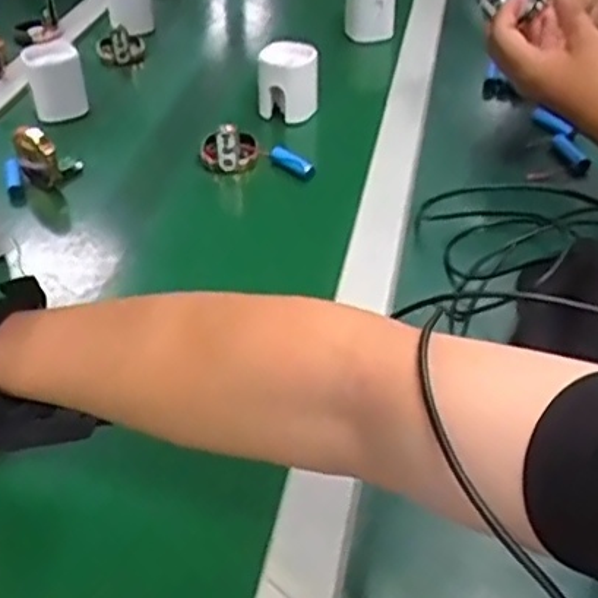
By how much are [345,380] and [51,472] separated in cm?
23.9

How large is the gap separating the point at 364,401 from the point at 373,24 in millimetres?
812

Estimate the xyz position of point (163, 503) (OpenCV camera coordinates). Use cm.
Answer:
(-7.9, 11.9, 47.1)

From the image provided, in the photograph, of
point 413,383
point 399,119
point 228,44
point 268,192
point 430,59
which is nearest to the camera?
point 413,383

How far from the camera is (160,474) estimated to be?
0.474 metres

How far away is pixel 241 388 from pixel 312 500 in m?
0.128

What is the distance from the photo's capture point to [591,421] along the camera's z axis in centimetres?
27.5

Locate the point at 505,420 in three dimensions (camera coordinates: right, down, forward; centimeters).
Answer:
(7.3, 4.3, 28.9)

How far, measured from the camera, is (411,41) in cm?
107.9

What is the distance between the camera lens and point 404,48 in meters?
1.074

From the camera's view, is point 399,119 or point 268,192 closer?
point 268,192

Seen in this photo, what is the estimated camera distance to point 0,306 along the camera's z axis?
1.456 feet

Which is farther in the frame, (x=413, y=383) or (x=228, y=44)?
(x=228, y=44)

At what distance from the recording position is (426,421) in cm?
29.7

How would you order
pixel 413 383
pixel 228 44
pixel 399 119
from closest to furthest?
1. pixel 413 383
2. pixel 399 119
3. pixel 228 44

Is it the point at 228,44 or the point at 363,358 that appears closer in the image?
the point at 363,358

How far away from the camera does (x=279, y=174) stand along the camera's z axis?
2.568 ft

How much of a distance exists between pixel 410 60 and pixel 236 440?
773 mm

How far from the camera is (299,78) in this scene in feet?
2.761

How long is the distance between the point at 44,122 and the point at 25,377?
0.546 metres

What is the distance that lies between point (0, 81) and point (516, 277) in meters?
0.667

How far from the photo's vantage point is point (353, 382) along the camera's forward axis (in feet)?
1.068

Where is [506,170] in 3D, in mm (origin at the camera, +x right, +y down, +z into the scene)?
(203, -126, 797)
